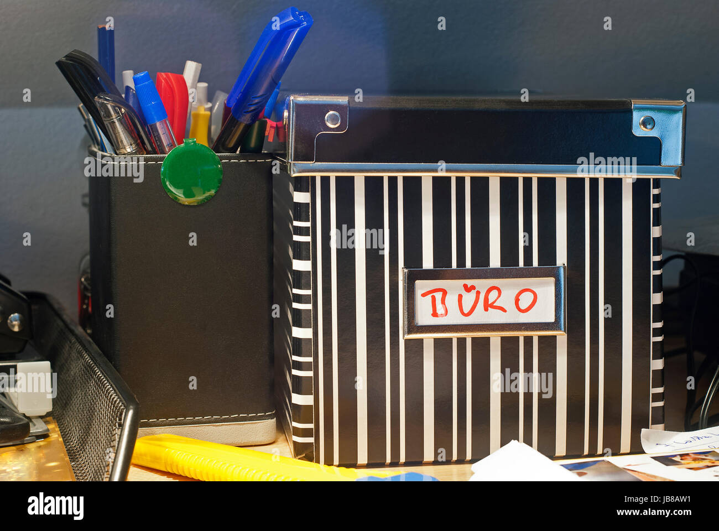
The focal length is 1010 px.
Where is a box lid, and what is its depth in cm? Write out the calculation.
Location: (484, 135)
Edge pixels: (288, 135), (682, 138)
Size in the image = sqrt((682 - 288)**2 + (138 - 135)**2) = 394 px
True size ~ 13.7 cm
Distance = focal length * true size / size in the image = 1010 * 13.7 / 394 = 35.1 cm
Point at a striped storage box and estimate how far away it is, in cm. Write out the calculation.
Location: (470, 237)
Edge pixels: (277, 332), (660, 220)
Size in the image = sqrt((660 - 277)**2 + (332 - 220)**2) = 399 px
True size ~ 14.1 cm
Distance = focal length * true size / size in the image = 1010 * 14.1 / 399 = 35.7 cm
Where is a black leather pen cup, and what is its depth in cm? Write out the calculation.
Location: (187, 296)
Edge pixels: (159, 156), (217, 441)
Size in the image = sqrt((217 - 159)**2 + (441 - 156)**2) = 291 px
True size ~ 10.7 cm
Distance = focal length * true size / size in the image = 1010 * 10.7 / 291 = 37.1 cm
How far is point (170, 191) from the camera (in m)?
0.364
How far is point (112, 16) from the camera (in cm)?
46.5
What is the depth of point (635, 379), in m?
0.369
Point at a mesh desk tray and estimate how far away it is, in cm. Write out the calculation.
Location: (86, 396)
Edge pixels: (42, 293), (119, 479)
Size in the image = sqrt((119 - 42)**2 + (479 - 293)**2) = 201 px
True size ~ 7.1 cm
Distance = focal length * true size / size in the image = 1010 * 7.1 / 201 = 35.7 cm
